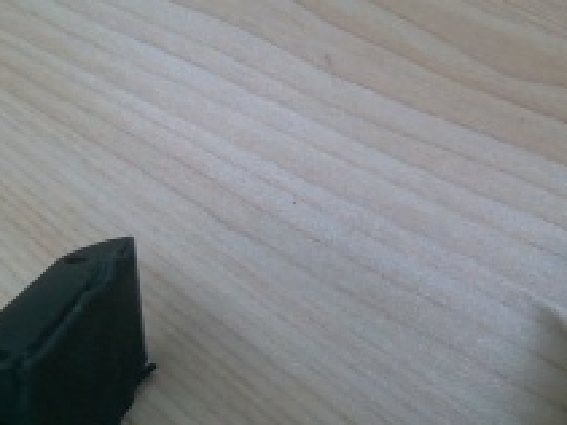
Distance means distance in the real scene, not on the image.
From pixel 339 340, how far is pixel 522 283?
36 mm

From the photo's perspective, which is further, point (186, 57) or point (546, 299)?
point (186, 57)

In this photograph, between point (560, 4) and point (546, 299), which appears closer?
point (546, 299)

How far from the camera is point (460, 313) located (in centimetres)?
10.5

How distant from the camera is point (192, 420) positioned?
0.323 feet

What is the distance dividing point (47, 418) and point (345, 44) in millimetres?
107

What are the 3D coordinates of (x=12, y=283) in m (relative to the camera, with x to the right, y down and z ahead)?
(-0.051, 0.014, 0.113)

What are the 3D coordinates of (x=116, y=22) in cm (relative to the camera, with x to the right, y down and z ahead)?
(-4.1, -4.6, 14.7)

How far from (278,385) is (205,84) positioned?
70 millimetres

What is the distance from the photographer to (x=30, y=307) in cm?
6.8

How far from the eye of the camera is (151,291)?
111 mm

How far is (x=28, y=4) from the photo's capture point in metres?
0.151

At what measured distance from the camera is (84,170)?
125 millimetres

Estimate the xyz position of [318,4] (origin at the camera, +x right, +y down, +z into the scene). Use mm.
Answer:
(9, -52, 147)

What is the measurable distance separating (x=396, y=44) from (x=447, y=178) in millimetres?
39

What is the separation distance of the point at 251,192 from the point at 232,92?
2.7 centimetres

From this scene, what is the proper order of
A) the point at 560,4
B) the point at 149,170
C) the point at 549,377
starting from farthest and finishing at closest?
the point at 560,4 → the point at 149,170 → the point at 549,377

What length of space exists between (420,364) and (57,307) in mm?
62

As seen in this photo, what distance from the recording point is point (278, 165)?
0.123 meters

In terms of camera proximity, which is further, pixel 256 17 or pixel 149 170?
pixel 256 17

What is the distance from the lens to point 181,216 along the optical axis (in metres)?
0.118

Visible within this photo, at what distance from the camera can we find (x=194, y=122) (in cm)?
13.0

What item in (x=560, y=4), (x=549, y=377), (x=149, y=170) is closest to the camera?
(x=549, y=377)
